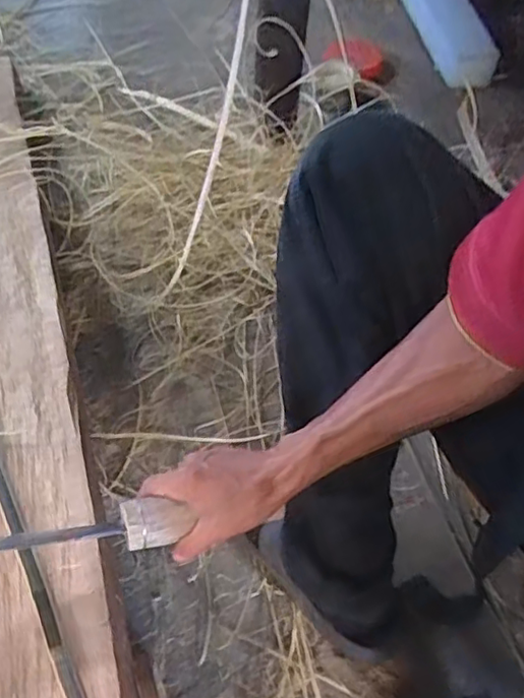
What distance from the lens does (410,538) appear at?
651mm

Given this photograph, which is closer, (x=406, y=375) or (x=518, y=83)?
(x=406, y=375)

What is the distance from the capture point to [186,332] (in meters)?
0.812

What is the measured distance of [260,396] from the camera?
765mm

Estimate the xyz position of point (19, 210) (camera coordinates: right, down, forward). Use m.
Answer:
(-0.301, -0.166, 0.815)

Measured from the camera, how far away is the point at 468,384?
1.371ft

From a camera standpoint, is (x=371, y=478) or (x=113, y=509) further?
(x=113, y=509)

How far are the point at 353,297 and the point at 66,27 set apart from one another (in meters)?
0.995

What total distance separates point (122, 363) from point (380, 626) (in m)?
0.429

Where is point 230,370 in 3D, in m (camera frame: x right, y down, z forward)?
(-0.039, 0.030, 0.781)

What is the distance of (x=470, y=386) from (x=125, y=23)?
1.069 m

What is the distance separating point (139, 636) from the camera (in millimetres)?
570

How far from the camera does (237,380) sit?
0.773 metres

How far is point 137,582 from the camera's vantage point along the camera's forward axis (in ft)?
1.982

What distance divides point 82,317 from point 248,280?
218mm

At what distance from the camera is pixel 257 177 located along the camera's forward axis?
95.2 cm

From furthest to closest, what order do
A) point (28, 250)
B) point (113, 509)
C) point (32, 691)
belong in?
point (28, 250) → point (113, 509) → point (32, 691)

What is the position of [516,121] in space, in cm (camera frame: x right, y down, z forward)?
(40.2, -35.0, 116.0)

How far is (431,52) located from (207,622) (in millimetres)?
1040

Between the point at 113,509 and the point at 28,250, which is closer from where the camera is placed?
the point at 113,509

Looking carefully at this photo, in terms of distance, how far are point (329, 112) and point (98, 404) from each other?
0.612 meters

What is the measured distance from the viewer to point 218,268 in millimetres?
868

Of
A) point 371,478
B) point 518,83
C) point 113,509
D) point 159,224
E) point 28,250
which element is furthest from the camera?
point 518,83
